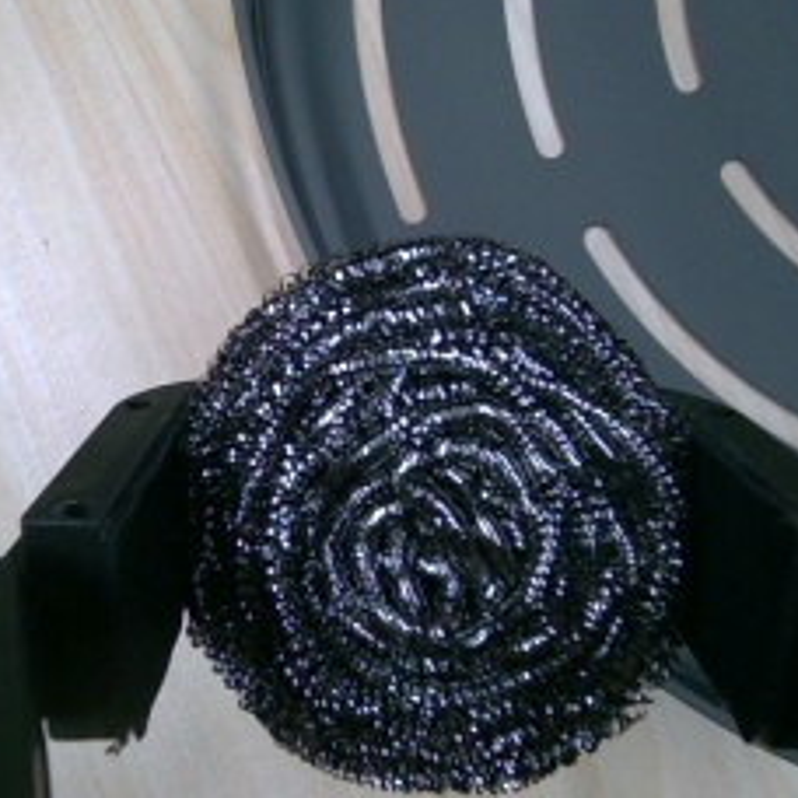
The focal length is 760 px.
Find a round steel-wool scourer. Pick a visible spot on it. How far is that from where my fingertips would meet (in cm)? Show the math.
Where the fingertips would meet: at (402, 422), depth ~ 11.2 cm
Round steel-wool scourer: at (432, 446), depth ~ 6.6 cm
Ahead = object depth - fingertip depth = 6.6 - 11.2 = -4.6 cm
Right of the fingertips ~ -0.1 cm
Down from the fingertips ~ -0.1 cm
Distance = sqrt(ahead**2 + right**2 + down**2) = sqrt((-4.6)**2 + (-0.1)**2 + (-0.1)**2) = 4.6 cm
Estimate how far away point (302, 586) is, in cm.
6.6
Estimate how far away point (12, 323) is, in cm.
20.3
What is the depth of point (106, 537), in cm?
6.3
